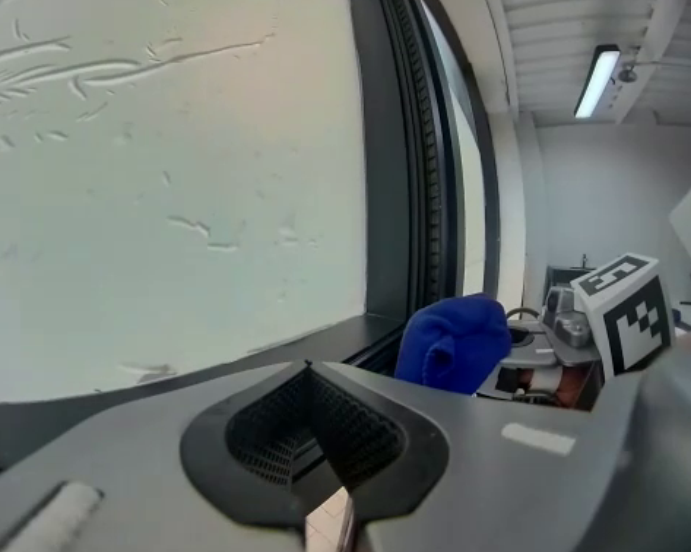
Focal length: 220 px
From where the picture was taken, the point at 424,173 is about 23.0 cm away.
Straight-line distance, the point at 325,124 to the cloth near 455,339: 23.0 cm.
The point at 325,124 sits 20.0 cm from the camera.
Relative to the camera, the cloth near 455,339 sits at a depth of 15.9 cm.
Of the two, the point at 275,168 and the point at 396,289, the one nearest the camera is the point at 275,168.
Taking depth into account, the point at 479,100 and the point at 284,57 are 260.5 cm apart.
